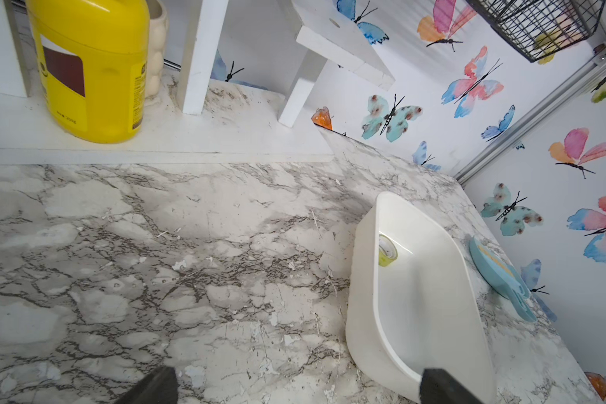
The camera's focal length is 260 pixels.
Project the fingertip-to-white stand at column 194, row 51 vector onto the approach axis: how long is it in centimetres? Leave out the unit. 26
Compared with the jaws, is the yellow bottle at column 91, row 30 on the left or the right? left
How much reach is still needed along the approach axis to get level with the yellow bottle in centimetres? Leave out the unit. 15
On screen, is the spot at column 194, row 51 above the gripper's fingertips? yes
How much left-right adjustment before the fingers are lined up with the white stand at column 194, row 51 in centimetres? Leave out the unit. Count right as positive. -11
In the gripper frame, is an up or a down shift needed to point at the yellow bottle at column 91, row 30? up
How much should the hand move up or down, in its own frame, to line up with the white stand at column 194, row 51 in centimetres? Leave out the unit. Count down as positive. -12
